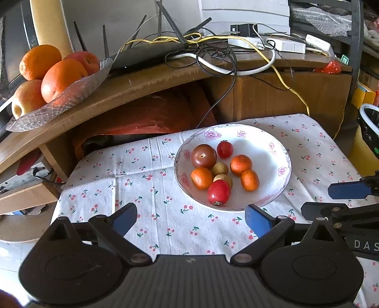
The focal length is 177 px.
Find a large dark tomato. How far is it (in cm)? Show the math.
Position in the image: (204, 156)
Opposite edges: (191, 155), (216, 157)
Size in the image = sqrt((216 - 191)^2 + (157 - 155)^2) = 25 px
True size: about 3.9 cm
Depth = focal length * true size / size in the image = 177 * 3.9 / 25 = 27.6 cm
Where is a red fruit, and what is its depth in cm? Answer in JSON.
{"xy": [218, 192], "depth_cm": 21.9}
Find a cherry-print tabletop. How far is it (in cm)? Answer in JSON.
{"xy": [147, 175], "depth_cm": 30.2}
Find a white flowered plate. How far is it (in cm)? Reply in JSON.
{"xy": [272, 144], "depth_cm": 28.0}
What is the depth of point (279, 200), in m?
0.236
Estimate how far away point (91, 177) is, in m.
0.310
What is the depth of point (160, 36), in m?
0.402
